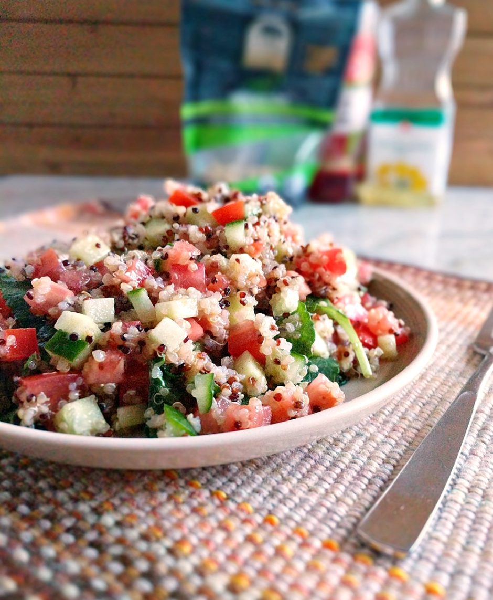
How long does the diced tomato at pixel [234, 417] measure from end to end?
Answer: 2.5 centimeters.
